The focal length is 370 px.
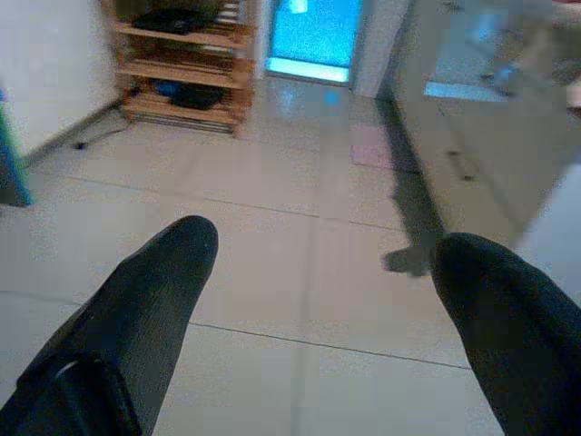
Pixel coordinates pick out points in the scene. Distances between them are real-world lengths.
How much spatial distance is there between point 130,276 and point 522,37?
3.658 feet

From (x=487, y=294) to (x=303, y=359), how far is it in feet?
2.835

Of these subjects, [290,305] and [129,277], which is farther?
[290,305]

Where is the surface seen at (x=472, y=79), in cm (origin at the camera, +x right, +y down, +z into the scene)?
(55.0, -42.5, 114.1)

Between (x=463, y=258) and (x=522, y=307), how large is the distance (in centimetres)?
2.2

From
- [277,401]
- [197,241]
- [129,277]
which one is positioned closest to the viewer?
[129,277]

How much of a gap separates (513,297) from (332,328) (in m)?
0.924

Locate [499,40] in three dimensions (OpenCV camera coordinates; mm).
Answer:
(559, -481, 1005)

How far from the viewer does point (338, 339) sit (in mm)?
933

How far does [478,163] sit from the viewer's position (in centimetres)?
102.8

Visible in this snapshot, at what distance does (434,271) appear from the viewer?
10.7 centimetres

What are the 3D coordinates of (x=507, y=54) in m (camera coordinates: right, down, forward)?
(0.552, -0.421, 0.960)

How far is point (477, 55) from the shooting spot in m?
1.136

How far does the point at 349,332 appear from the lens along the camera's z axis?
3.117 feet

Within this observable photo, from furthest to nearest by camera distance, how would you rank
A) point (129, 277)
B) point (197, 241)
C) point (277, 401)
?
point (277, 401)
point (197, 241)
point (129, 277)

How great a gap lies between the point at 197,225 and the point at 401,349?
937 millimetres

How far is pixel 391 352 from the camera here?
0.919 metres

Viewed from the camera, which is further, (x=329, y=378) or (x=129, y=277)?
(x=329, y=378)

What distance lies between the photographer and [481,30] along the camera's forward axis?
1123 millimetres

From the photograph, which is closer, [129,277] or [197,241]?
[129,277]

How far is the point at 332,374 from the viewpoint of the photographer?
86.1cm

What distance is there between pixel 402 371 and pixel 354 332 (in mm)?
144

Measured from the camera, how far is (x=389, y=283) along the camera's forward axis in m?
1.097
